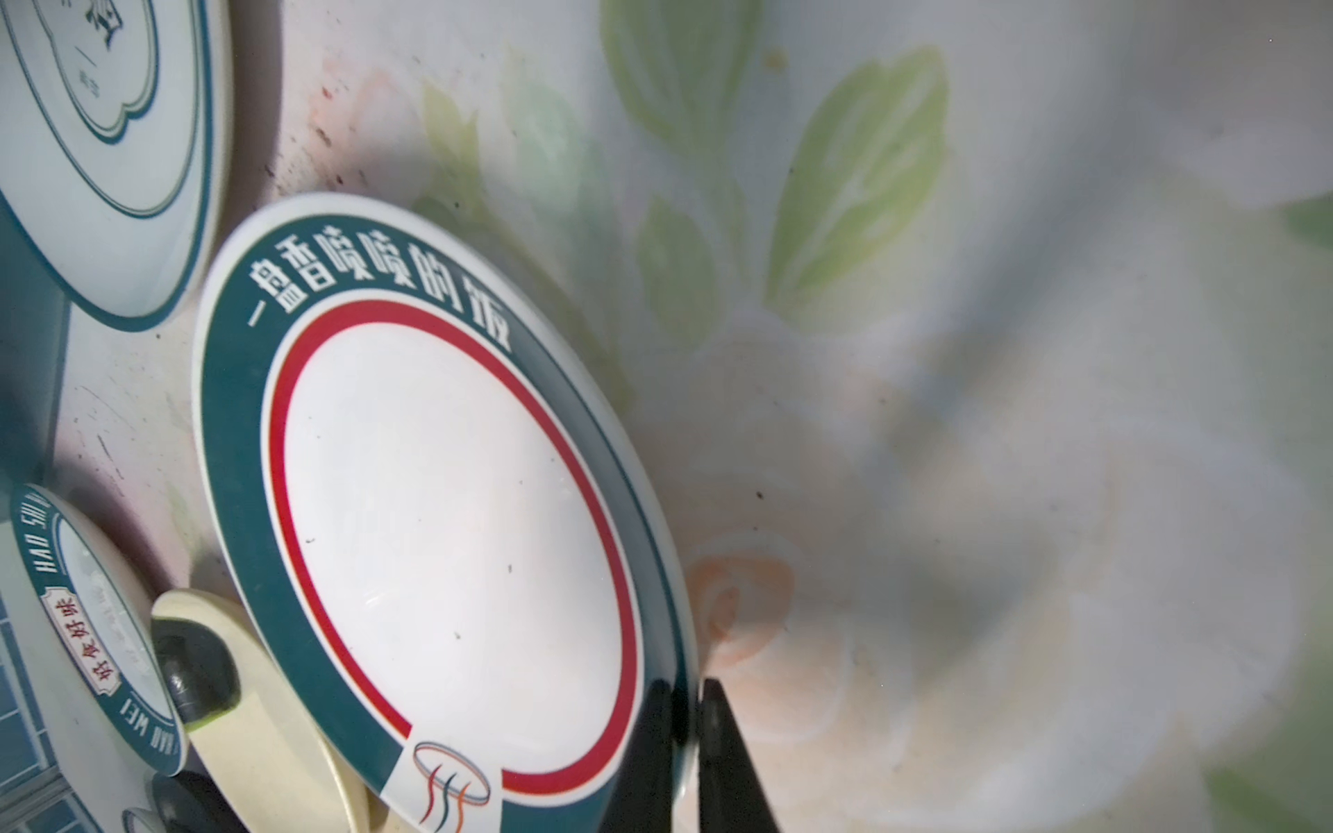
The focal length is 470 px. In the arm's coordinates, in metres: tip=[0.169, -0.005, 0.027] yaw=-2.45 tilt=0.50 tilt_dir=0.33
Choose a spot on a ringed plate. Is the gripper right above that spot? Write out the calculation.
Ringed plate: at (446, 540)
Spot straight below the gripper: (708, 639)
Error right in the picture ≈ -0.083 m
Error up in the picture ≈ 0.006 m
Picture right, in the arm's axes = (cos(yaw), sin(yaw)) = (cos(-2.45), sin(-2.45)) = (-0.770, -0.638)
Picture up, in the arm's axes = (-sin(yaw), cos(yaw)) = (0.638, -0.770)
Move = error right × picture right + error up × picture up = -0.083 × (-0.770, -0.638) + 0.006 × (0.638, -0.770) = (0.068, 0.048) m
Target = tip + move = (0.169, -0.005) + (0.068, 0.048) = (0.237, 0.043) m
Distance to move = √(0.068² + 0.048²) = 0.083 m
Lined up (within 0.02 m)? 0.083 ≥ 0.02, so no
